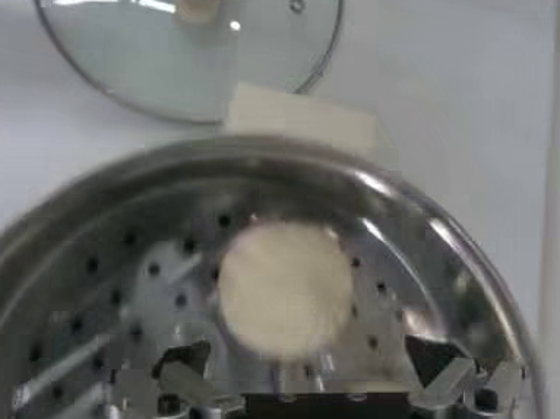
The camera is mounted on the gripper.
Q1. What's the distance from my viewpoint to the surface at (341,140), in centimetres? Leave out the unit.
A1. 24.8

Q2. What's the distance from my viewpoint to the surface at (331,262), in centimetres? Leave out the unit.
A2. 26.7

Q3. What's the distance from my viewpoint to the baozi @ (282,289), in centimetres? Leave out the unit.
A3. 25.7

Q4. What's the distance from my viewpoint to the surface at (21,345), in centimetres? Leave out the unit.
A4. 25.3

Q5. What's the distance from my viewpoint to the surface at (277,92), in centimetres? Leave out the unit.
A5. 24.8

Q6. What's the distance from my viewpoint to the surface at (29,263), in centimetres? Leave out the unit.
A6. 24.1

